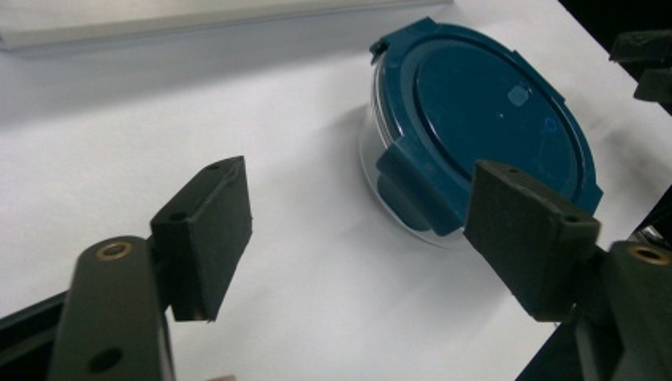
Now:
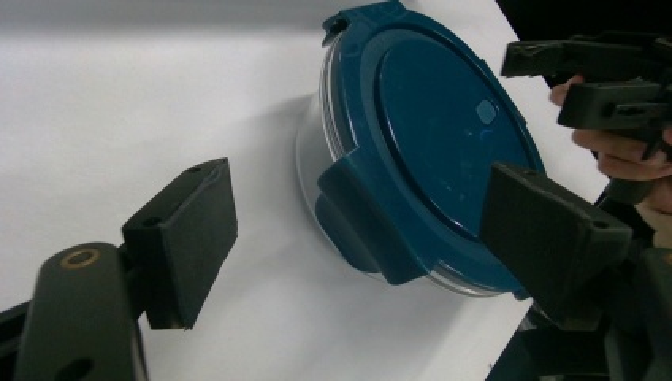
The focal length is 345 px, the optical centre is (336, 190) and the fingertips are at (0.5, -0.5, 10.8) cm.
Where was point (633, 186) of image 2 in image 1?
out of view
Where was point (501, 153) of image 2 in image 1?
[535, 128]
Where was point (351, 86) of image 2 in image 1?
[393, 92]
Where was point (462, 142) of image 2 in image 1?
[494, 123]
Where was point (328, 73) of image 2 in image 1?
[376, 85]
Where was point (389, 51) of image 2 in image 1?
[423, 60]
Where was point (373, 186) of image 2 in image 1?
[417, 162]
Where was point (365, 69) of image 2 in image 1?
[404, 77]
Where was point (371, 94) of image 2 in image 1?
[411, 96]
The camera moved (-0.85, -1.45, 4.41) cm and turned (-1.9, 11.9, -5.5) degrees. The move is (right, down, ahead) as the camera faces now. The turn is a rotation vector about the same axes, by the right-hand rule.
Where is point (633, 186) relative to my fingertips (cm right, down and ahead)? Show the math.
Match in image 1: out of view, so can't triangulate
Depth by eye ≈ 24.7 cm
Right of the camera ≈ 21.5 cm
Down from the camera ≈ -0.3 cm
Offset = (right, down, depth) - fingertips = (21.5, -0.3, 24.7) - (0.5, -0.5, 10.8) = (21.0, 0.2, 13.9) cm
Is that point where the fingertips would close? no
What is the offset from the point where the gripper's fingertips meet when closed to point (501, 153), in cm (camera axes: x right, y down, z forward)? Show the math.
Match in image 1: (535, 128)
Lens distortion: small
Corrected for the turn = (535, 128) rotated by (1.9, -11.9, 5.5) degrees = (454, 137)
Disparity in x = 454 - 501 = -47 px
Pixels from centre = 454 - 336 = 118 px
Depth = (focal length * move right - pixels from centre * move ahead) / disparity = (345 * (-0.85) - 118 * 4.41) / (-47) = (-293.25 - 520.38) / (-47) = -813.63 / (-47) = 17.3 cm
Right of the camera = (x - centre x) * depth / focal length = (501 - 336) * 17.3 / 345 = 8.3 cm
Down from the camera = (y - centre y) * depth / focal length = (153 - 190) * 17.3 / 345 = -1.9 cm
Offset = (right, down, depth) - fingertips = (8.3, -1.9, 17.3) - (0.5, -0.5, 10.8) = (7.8, -1.4, 6.5) cm
Is that point where the fingertips would close? no
